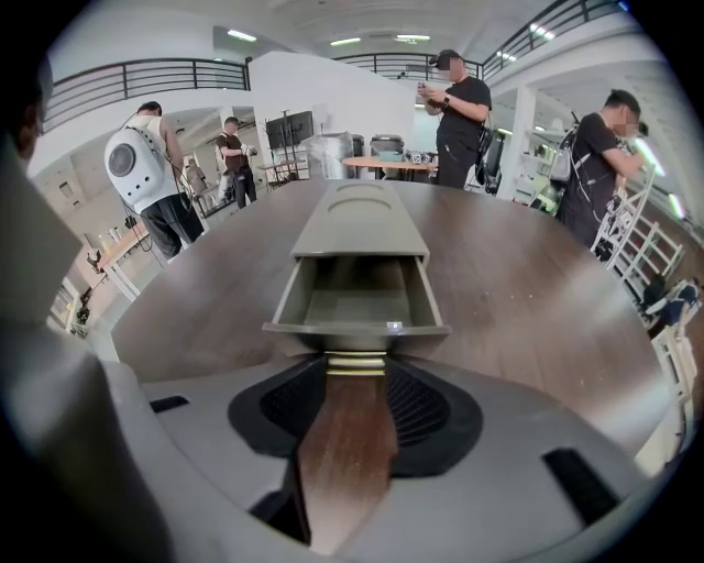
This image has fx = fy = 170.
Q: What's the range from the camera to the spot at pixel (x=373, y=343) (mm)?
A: 98 mm
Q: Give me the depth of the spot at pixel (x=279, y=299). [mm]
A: 182 mm
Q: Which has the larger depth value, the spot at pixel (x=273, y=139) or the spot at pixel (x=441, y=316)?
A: The spot at pixel (x=273, y=139)
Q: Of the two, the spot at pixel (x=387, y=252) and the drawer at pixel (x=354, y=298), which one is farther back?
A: The drawer at pixel (x=354, y=298)
